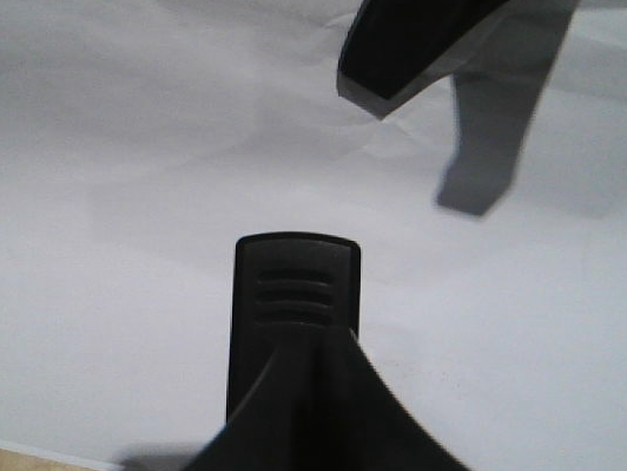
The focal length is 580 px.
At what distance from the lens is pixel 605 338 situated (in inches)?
8.21

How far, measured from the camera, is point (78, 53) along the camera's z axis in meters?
0.239

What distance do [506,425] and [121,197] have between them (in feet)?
0.523

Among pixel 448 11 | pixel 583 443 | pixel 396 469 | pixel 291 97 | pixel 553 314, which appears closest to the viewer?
pixel 396 469

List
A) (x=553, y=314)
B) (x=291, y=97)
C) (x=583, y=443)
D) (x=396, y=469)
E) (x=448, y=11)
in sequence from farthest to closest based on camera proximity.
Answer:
(x=291, y=97)
(x=553, y=314)
(x=583, y=443)
(x=448, y=11)
(x=396, y=469)

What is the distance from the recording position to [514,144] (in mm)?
238

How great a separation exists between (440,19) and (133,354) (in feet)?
0.493

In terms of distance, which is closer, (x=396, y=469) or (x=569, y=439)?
(x=396, y=469)

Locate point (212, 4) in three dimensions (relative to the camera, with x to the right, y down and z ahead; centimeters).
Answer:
(-4.3, -9.9, 24.8)

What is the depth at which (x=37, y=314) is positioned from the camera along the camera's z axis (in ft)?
0.693

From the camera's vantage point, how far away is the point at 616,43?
0.781 ft

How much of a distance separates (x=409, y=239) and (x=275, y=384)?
0.143 m

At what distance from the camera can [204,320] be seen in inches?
8.49

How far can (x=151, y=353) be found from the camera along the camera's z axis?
0.208 m

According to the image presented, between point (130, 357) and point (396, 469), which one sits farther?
point (130, 357)

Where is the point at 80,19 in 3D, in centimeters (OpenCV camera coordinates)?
(-9.8, -9.0, 24.2)

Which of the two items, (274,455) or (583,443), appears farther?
(583,443)

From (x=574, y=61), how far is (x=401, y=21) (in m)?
0.100

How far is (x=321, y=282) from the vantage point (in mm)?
197

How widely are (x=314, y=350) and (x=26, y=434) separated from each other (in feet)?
0.468

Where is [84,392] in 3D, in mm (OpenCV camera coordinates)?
(-80, 55, 204)

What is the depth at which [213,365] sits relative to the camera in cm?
21.1
